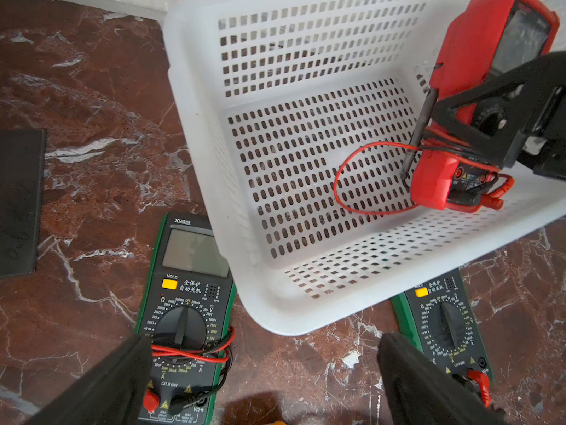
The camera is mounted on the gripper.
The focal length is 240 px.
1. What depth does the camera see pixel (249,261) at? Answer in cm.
16.3 centimetres
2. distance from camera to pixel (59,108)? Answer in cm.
24.9 centimetres
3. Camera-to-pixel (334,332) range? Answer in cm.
26.9 centimetres
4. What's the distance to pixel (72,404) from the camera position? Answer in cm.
5.7 centimetres
